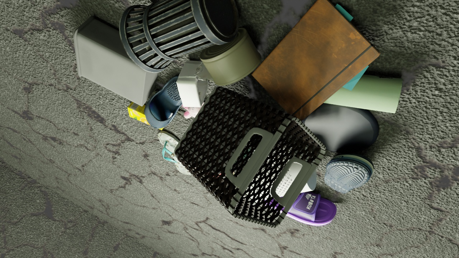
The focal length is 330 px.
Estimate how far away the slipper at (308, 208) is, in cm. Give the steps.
Edges: (296, 199), (331, 221)
Actual span parallel to the image plane ≈ 14.6 cm
Span in pixels = √((331 − 296)² + (221 − 199)²) = 41 px
Depth = focal length × actual span ÷ span in pixels = 330 × 14.6 ÷ 41 = 117.5 cm
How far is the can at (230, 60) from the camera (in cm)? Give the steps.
Edges: (207, 71), (253, 43)
Actual span parallel to the image plane ≈ 12.6 cm
Span in pixels = √((253 − 207)² + (71 − 43)²) = 54 px
Depth = focal length × actual span ÷ span in pixels = 330 × 12.6 ÷ 54 = 77.0 cm
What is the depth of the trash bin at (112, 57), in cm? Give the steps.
Edges: (73, 37), (155, 80)
Actual span parallel to the image plane ≈ 27.6 cm
Span in pixels = √((155 − 73)² + (80 − 37)²) = 93 px
Depth = focal length × actual span ÷ span in pixels = 330 × 27.6 ÷ 93 = 97.9 cm
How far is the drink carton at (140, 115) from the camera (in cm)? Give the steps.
Edges: (130, 102), (149, 124)
Actual span parallel to the image plane ≈ 10.4 cm
Span in pixels = √((149 − 130)² + (124 − 102)²) = 29 px
Depth = focal length × actual span ÷ span in pixels = 330 × 10.4 ÷ 29 = 118.3 cm
